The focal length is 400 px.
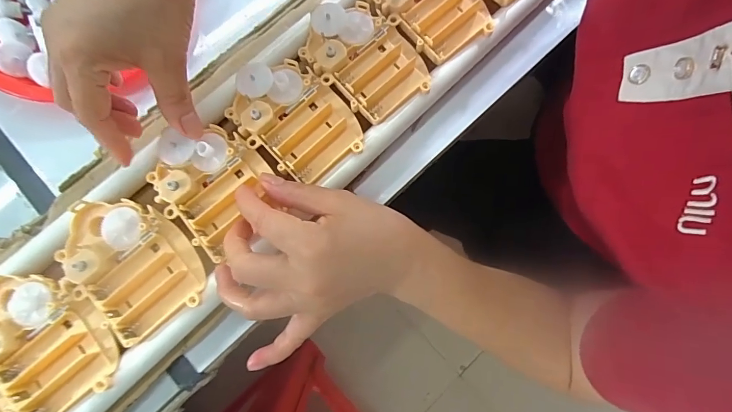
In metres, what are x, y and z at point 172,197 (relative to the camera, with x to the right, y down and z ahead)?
(-0.132, -0.006, 0.272)

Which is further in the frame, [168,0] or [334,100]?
[334,100]

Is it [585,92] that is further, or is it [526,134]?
[526,134]

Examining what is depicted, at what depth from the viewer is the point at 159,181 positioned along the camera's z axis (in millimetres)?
278

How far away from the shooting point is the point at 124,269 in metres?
0.273

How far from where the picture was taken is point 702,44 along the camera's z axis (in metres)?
0.216

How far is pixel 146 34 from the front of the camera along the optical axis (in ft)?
0.712

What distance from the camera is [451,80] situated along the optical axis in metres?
0.315

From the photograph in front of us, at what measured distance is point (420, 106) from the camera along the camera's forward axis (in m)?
0.305

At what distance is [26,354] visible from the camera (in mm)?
260

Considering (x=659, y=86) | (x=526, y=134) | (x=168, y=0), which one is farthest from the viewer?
(x=526, y=134)

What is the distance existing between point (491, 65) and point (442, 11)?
0.064 m

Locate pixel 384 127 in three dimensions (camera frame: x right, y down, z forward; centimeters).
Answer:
(1.4, -5.9, 29.8)

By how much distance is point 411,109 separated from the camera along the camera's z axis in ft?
0.994

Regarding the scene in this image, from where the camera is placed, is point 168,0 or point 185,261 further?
point 185,261

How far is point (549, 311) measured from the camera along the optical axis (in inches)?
12.67

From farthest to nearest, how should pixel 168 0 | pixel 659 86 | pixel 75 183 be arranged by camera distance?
pixel 75 183 > pixel 659 86 > pixel 168 0

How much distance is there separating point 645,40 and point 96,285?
392mm

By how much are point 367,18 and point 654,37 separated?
19.3 cm

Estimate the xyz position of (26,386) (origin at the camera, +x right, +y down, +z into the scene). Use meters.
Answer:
(-0.219, 0.117, 0.257)

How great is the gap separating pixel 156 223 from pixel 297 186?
0.100m

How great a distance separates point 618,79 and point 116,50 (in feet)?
1.035

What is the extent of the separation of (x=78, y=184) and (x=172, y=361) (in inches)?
5.95
